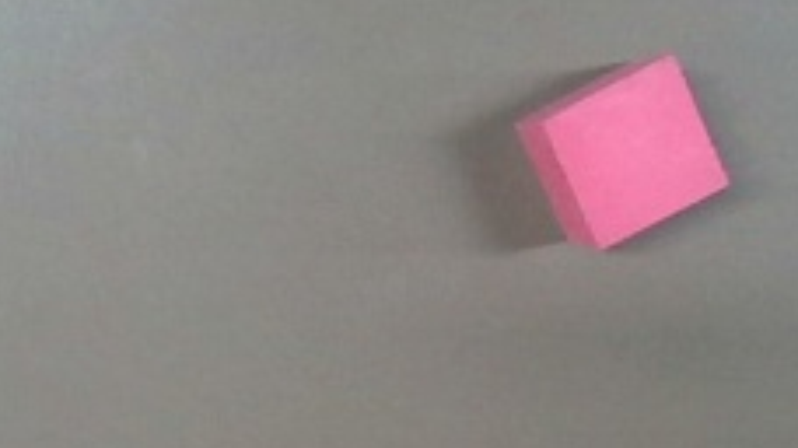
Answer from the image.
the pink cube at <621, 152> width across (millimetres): 67
